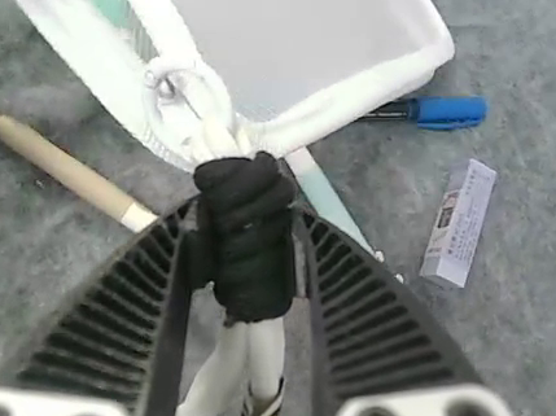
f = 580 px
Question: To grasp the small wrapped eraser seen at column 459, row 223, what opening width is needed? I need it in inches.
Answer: roughly 0.9 inches

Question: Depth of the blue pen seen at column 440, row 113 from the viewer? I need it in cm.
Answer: roughly 29.6 centimeters

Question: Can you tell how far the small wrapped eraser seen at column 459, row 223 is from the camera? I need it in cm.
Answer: roughly 28.2 centimeters

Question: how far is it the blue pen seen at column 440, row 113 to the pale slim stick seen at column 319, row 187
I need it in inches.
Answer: roughly 3.0 inches

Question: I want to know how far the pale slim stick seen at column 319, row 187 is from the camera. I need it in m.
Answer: roughly 0.268 meters

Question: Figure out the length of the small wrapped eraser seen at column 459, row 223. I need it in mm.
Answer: roughly 65 millimeters

